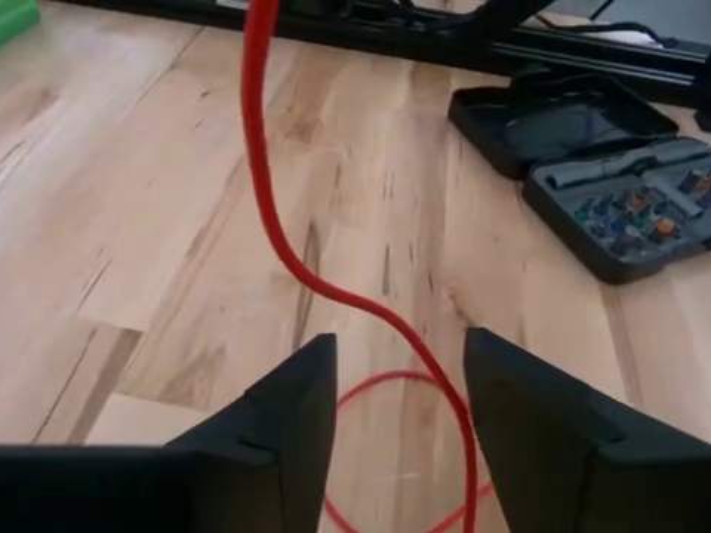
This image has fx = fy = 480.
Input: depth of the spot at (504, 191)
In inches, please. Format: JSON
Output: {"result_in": 12.5}
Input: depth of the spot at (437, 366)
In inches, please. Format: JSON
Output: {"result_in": 8.7}
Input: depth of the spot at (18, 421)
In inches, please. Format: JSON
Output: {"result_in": 7.3}
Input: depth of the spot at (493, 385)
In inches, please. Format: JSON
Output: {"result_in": 3.4}
